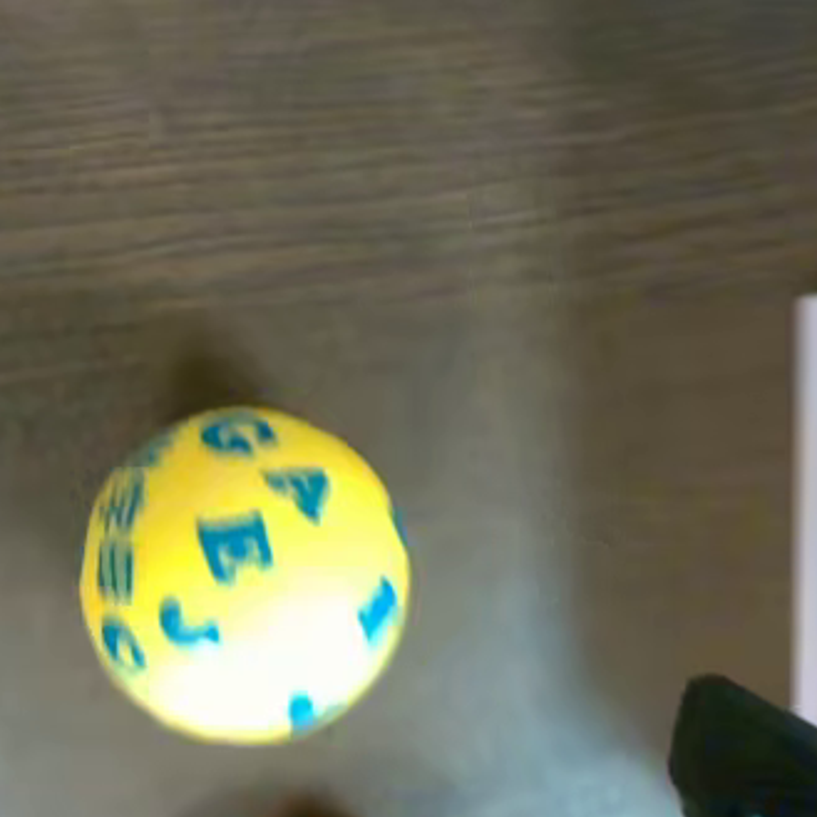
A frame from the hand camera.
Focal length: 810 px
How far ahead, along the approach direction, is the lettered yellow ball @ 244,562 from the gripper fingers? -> 43 millimetres
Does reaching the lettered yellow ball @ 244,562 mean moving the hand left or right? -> Left
